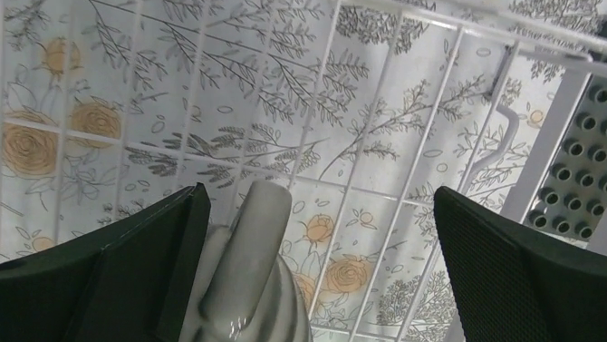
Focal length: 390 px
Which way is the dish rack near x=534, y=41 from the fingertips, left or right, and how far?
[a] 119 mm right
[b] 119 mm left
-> a
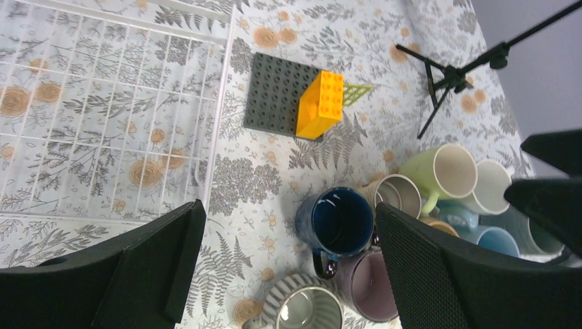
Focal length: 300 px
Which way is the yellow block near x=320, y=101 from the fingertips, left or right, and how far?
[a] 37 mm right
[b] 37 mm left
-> a
